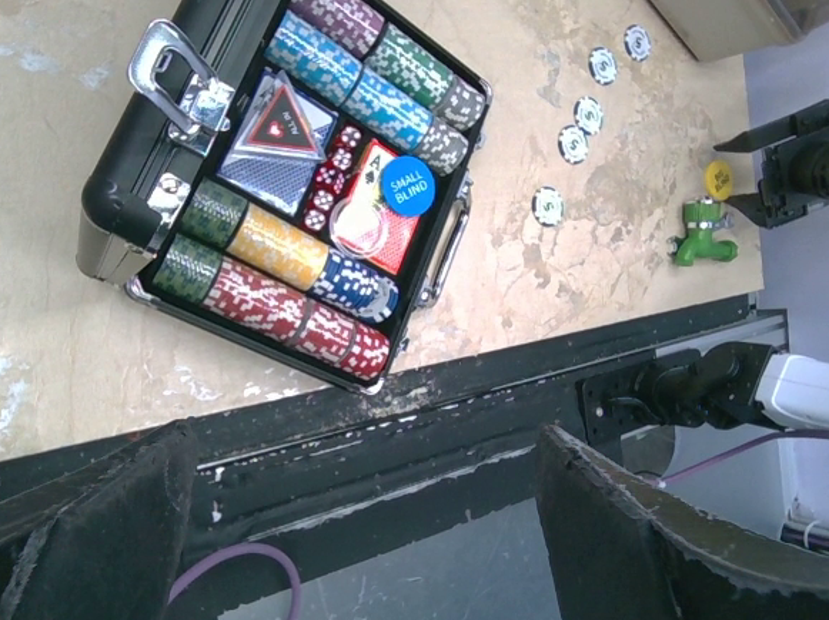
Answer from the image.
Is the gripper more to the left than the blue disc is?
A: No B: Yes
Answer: B
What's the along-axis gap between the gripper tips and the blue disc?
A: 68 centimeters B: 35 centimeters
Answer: B
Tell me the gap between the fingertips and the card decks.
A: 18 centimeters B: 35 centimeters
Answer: B
